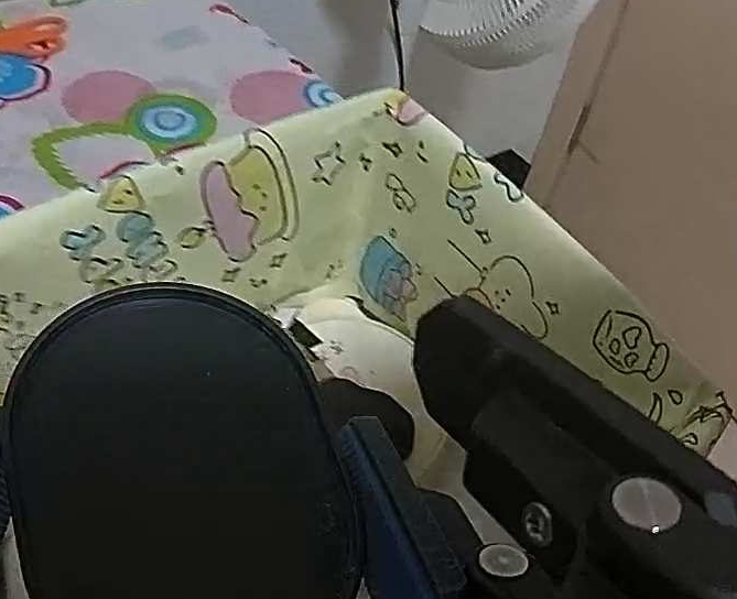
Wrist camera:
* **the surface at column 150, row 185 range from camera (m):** 0.18
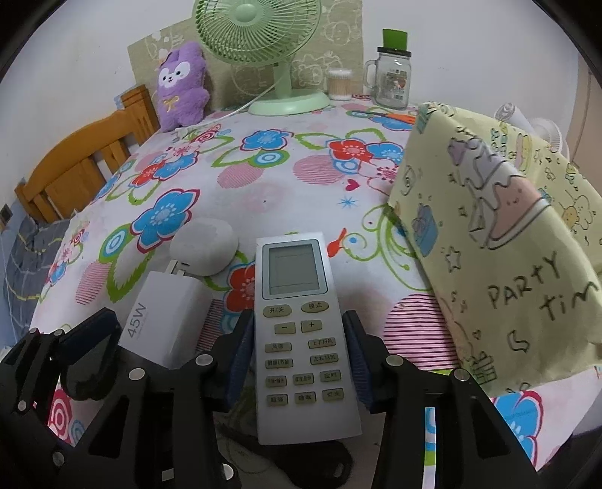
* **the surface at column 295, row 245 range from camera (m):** 0.14
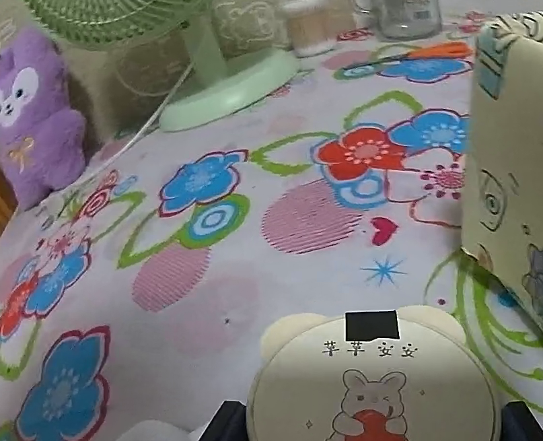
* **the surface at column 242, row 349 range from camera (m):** 0.17
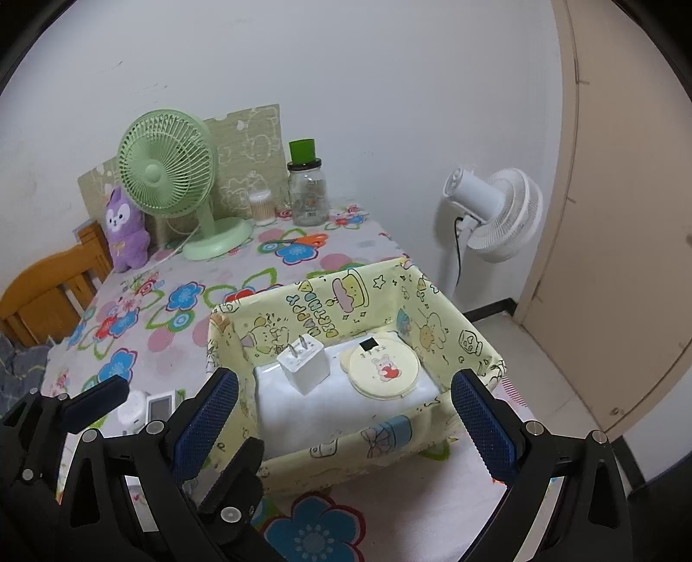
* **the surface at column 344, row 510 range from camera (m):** 0.16
